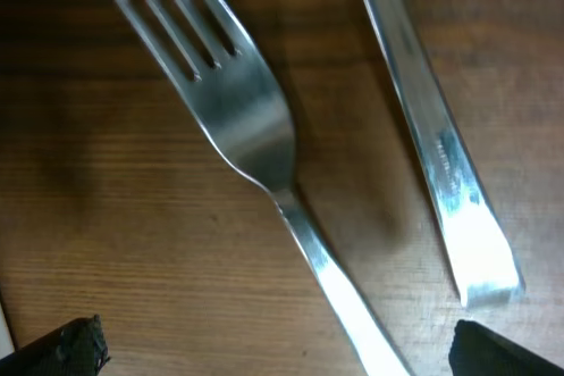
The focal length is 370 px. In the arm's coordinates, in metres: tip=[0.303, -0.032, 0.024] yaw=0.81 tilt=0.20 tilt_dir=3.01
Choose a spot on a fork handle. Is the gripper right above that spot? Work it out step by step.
Fork handle: pixel (358, 314)
Spot straight below the gripper: (284, 276)
Offset right in the picture ≈ 0.026 m
Offset up in the picture ≈ -0.013 m
Picture right, in the arm's axes = (cos(yaw), sin(yaw)) = (cos(0.81), sin(0.81)) = (0.689, 0.724)
Picture up, in the arm's axes = (-sin(yaw), cos(yaw)) = (-0.724, 0.689)
Move = offset right × picture right + offset up × picture up = 0.026 × (0.689, 0.724) + (-0.013) × (-0.724, 0.689) = (0.027, 0.010) m
Target = tip + move = (0.303, -0.032) + (0.027, 0.010) = (0.330, -0.022) m
Length of the move = √(0.027² + 0.010²) = 0.029 m
Lined up (within 0.02 m)? 0.029 ≥ 0.02, so no
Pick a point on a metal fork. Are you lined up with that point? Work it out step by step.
Metal fork: pixel (234, 98)
Spot straight below the gripper: (284, 276)
Offset right in the picture ≈ -0.015 m
Offset up in the picture ≈ 0.060 m
Picture right, in the arm's axes = (cos(yaw), sin(yaw)) = (cos(0.81), sin(0.81)) = (0.689, 0.724)
Picture up, in the arm's axes = (-sin(yaw), cos(yaw)) = (-0.724, 0.689)
Move = offset right × picture right + offset up × picture up = -0.015 × (0.689, 0.724) + 0.060 × (-0.724, 0.689) = (-0.054, 0.030) m
Target = tip + move = (0.303, -0.032) + (-0.054, 0.030) = (0.249, -0.002) m
Length of the move = √((-0.054)² + 0.030²) = 0.062 m
Lined up (within 0.02 m)? 0.062 ≥ 0.02, so no
